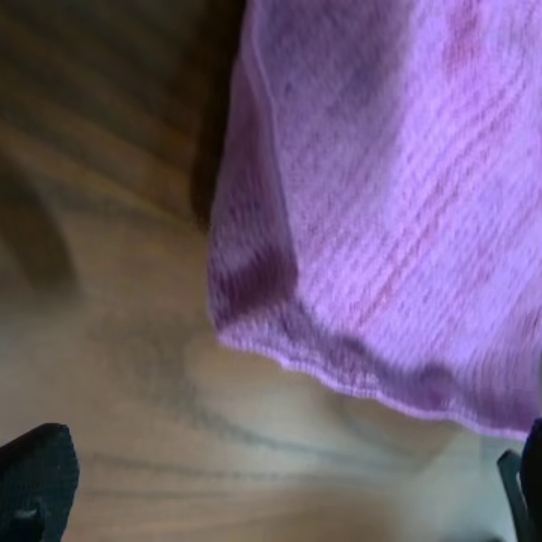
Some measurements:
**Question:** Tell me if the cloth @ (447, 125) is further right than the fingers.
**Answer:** yes

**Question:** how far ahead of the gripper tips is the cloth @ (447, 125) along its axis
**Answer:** Along the tool axis, the cloth @ (447, 125) sits beyond the tool tip by 4.7 inches.

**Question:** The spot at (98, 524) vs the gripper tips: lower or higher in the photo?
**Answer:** The spot at (98, 524) is lower in the photo.

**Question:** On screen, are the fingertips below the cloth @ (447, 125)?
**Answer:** Yes.

